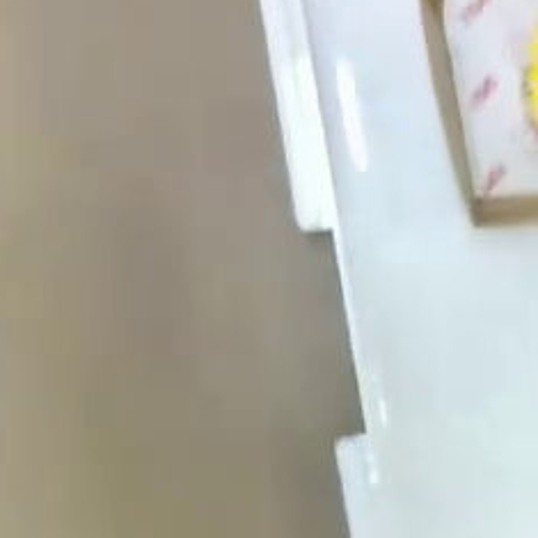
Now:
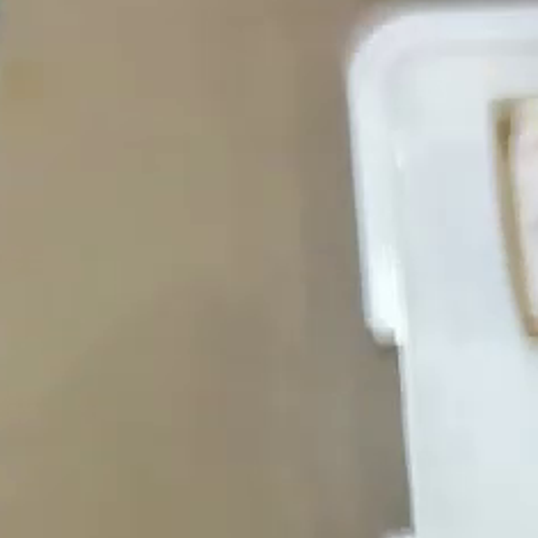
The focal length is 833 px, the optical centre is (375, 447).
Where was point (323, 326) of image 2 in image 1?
[251, 217]
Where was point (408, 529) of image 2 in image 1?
[360, 431]
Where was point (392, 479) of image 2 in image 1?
[340, 374]
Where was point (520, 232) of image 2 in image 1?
[457, 98]
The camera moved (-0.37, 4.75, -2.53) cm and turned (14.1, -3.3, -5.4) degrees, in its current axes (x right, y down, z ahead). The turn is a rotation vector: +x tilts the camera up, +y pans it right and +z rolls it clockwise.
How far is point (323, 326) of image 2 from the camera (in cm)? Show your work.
Same point in image 1: (251, 217)
Lens distortion: too large to triangulate
Depth ≈ 44.1 cm
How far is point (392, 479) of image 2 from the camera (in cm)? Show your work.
Same point in image 1: (340, 374)
Lens distortion: small
Corrected for the turn = (340, 374) rotated by (-14.1, 3.3, 5.4) degrees = (385, 579)
Parallax in y = 579 − 479 = 100 px
Pixels from centre = 579 − 447 = 132 px
Depth = (focal length × move down − pixels from centre × move ahead) ÷ parallax = (833 × 4.75 − 132 × (-2.53)) ÷ 100 = (3956.75 − (-333.96)) ÷ 100 = 4290.71 ÷ 100 = 42.9 cm
